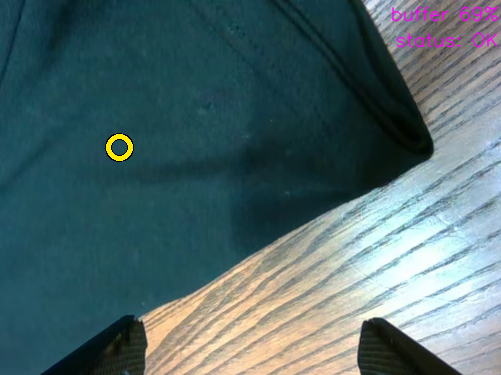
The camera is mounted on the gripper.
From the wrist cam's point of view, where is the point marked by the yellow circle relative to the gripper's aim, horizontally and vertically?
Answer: left 53 millimetres; up 30 millimetres
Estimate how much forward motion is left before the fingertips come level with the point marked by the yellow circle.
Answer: 71 millimetres
